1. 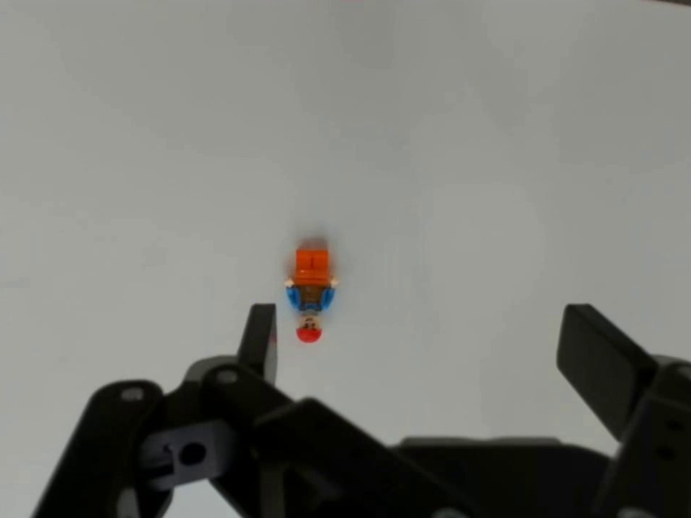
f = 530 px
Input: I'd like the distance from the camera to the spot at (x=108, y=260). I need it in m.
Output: 0.247 meters
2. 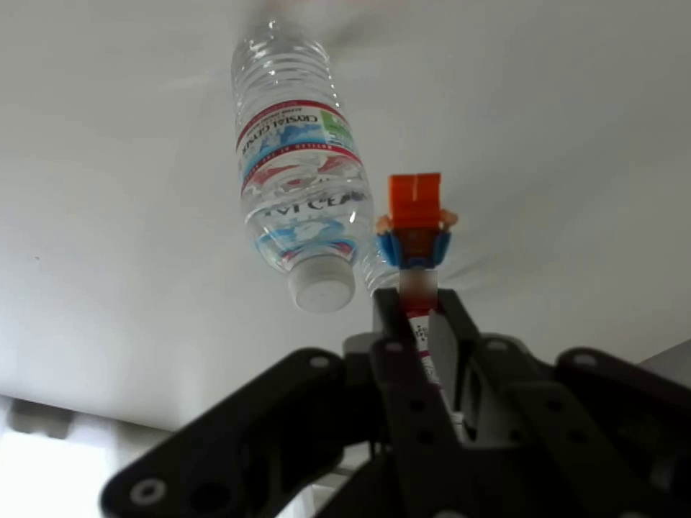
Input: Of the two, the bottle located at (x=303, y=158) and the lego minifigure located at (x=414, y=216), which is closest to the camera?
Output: the lego minifigure
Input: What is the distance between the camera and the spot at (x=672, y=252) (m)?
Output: 0.587 meters
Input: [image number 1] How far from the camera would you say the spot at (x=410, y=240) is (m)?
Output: 0.260 meters
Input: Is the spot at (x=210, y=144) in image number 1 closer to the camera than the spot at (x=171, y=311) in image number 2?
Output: yes
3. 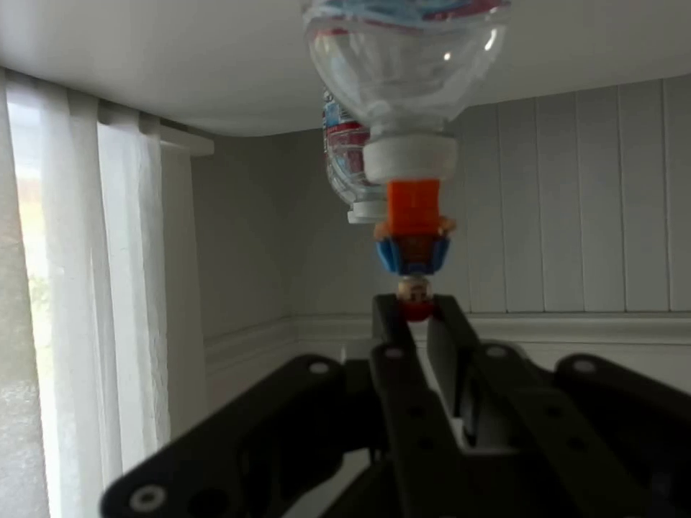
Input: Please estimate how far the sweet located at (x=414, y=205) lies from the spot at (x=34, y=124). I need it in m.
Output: 0.654 meters
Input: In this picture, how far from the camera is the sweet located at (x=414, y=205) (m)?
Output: 0.157 meters
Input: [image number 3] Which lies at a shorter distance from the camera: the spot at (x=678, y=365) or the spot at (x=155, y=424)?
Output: the spot at (x=155, y=424)
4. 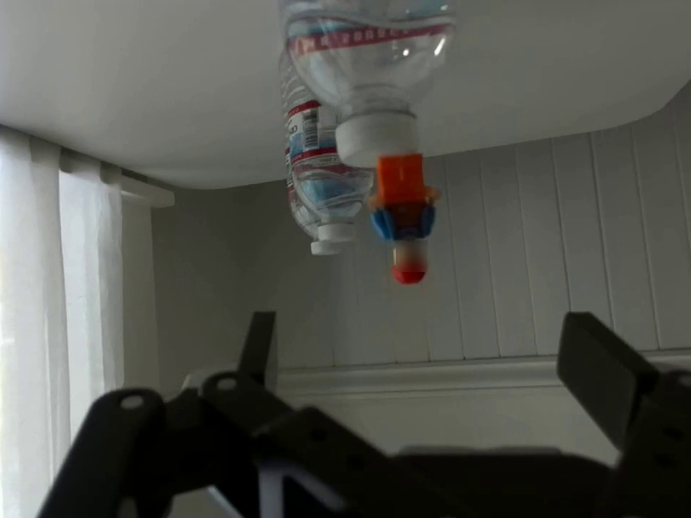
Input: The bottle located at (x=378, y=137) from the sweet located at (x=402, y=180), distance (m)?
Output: 0.017 meters
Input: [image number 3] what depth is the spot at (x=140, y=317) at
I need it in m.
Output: 0.804 meters
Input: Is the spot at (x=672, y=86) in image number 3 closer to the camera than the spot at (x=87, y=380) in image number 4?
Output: no
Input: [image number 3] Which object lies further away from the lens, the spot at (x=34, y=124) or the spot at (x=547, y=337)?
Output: the spot at (x=547, y=337)
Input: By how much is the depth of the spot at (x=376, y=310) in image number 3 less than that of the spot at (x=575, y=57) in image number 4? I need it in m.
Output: 0.401 meters
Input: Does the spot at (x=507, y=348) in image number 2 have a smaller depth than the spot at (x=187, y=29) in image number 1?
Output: yes
